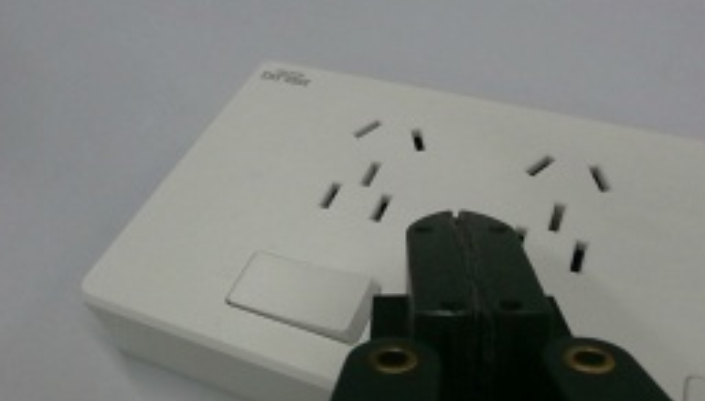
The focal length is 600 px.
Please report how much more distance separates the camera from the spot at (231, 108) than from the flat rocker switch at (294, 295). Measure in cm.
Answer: 4.4 cm
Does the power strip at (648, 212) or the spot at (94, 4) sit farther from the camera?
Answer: The spot at (94, 4)
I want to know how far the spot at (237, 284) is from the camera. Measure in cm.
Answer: 12.6 cm
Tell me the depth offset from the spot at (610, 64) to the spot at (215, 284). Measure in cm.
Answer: -6.7 cm
